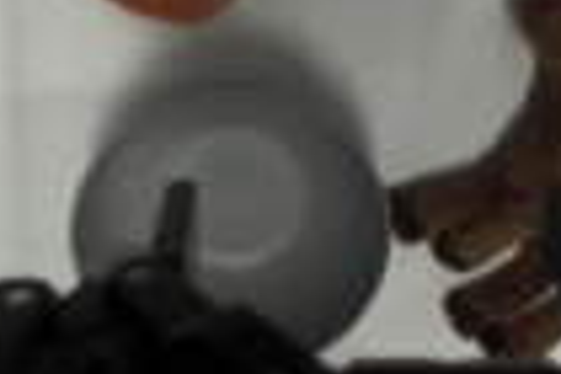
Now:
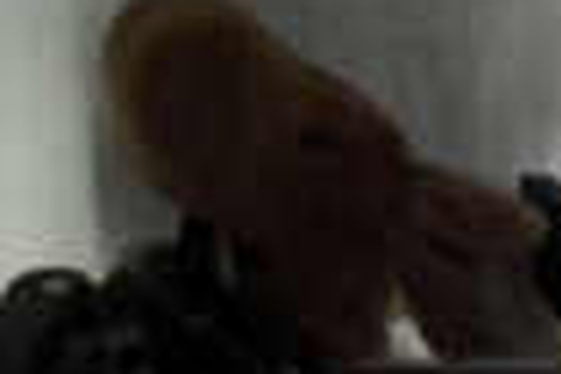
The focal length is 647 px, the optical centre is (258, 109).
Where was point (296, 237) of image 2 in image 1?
out of view
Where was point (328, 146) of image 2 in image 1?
out of view
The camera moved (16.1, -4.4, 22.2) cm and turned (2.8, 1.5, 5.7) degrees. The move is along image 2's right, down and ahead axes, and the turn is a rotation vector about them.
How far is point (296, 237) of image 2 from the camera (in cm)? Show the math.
Same point in image 1: out of view, so can't triangulate
Estimated depth: about 12.3 cm
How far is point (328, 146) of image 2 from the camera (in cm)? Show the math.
Same point in image 1: out of view, so can't triangulate
Estimated depth: about 12.3 cm
